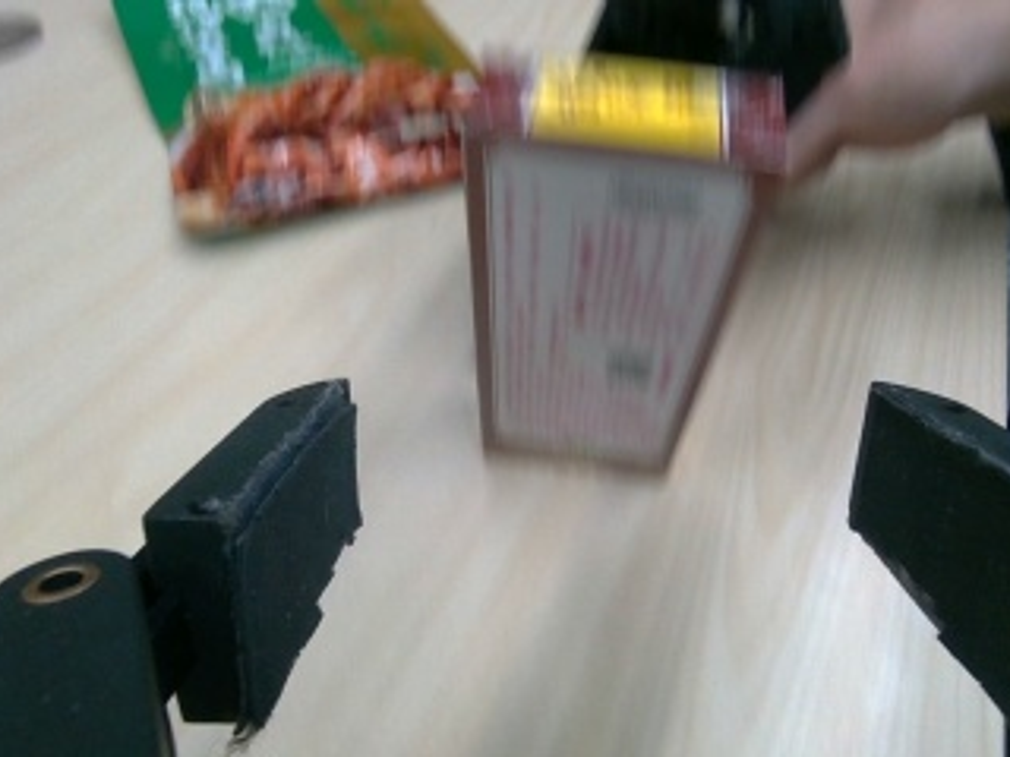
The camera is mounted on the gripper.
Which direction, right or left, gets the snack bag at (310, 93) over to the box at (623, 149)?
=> Right.
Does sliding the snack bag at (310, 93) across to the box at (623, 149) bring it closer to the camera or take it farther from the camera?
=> Closer.
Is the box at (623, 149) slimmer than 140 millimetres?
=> Yes.
